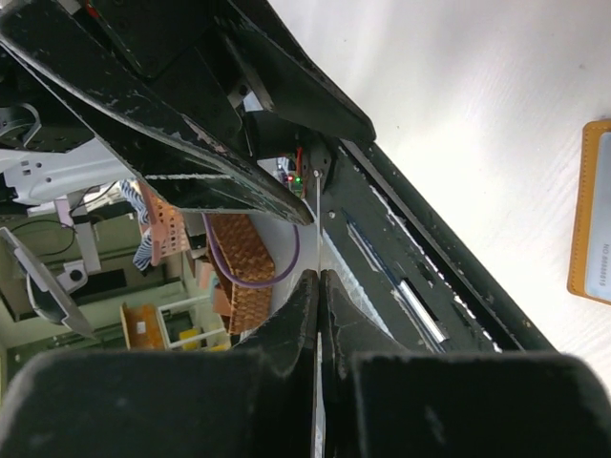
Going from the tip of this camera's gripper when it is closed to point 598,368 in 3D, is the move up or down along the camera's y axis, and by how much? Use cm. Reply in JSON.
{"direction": "down", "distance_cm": 7.0}

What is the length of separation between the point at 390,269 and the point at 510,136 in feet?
0.623

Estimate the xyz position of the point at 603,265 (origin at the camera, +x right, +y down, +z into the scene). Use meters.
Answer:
(0.169, 0.021, 0.225)

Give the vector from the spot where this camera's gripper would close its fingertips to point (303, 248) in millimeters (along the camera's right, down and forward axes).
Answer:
(-8, 12, 466)

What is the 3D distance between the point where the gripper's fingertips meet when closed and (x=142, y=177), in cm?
9.6

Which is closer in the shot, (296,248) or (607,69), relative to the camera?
(607,69)

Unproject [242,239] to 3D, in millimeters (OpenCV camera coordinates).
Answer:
(-112, 20, 754)

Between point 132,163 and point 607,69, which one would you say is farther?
point 607,69

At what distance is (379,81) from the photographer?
0.386 meters

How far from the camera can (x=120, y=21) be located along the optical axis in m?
0.165

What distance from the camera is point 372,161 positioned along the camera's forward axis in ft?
1.388

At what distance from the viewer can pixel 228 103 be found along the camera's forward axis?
210 millimetres

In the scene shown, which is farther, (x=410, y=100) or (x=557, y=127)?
(x=410, y=100)

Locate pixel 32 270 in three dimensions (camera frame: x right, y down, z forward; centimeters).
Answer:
(-44.8, 6.8, 69.5)

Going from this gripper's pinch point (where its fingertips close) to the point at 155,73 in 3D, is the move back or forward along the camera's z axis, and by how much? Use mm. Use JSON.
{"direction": "forward", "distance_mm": 30}

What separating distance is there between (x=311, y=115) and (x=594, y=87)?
0.161 m

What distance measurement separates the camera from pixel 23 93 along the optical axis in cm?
24.8

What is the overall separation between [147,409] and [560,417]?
0.031 m

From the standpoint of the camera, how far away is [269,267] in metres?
0.735

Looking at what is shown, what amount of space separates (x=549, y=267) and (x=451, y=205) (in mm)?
92

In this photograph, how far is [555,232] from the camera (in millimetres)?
256

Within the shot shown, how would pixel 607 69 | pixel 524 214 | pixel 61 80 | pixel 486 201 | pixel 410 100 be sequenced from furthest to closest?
pixel 410 100
pixel 486 201
pixel 524 214
pixel 607 69
pixel 61 80

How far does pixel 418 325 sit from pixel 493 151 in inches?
7.42

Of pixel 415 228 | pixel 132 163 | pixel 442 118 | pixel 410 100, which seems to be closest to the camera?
pixel 132 163

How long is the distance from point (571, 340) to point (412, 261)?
0.154 m

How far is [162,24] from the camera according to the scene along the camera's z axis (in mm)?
176

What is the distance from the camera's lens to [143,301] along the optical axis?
5.052m
